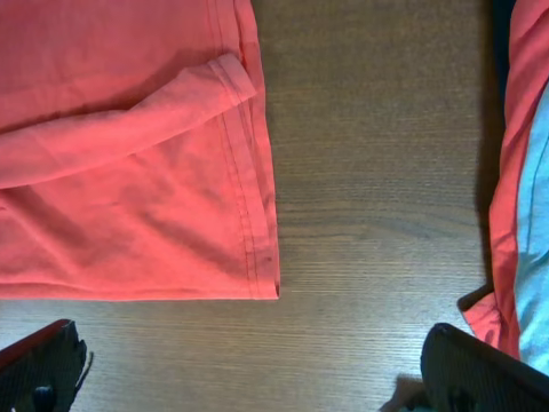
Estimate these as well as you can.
<question>In this picture, how far from the camera is the spot at (462,177) (millimeters)?</question>
<answer>259 mm</answer>
<question>Can you tell how far the spot at (150,389) is from the camera (millimeters)?</question>
<answer>301 mm</answer>
<question>What depth does the camera see the spot at (191,372) at (millimeters)?</question>
<answer>295 mm</answer>
<question>What distance separates the spot at (56,243) from the camera (millimeters)?</question>
<answer>277 mm</answer>
<question>Judging from the image, how far is the spot at (304,192) from the spot at (462,177) (millimeters)?</question>
<answer>107 mm</answer>
<question>does the spot at (304,192) sit further than 200 mm away from the lens</question>
<answer>yes</answer>
